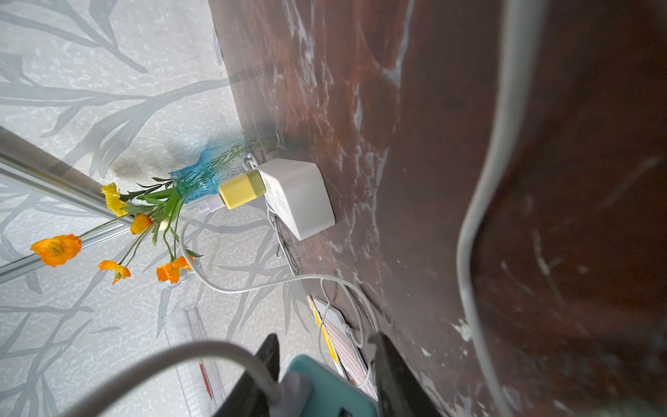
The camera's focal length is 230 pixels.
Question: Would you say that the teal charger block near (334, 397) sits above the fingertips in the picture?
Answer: no

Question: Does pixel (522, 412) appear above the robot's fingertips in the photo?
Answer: no

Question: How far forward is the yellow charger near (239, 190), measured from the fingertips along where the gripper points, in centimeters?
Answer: 17.3 cm

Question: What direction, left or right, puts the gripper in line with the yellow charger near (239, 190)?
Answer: left

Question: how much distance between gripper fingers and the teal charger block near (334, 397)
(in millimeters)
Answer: 18 mm

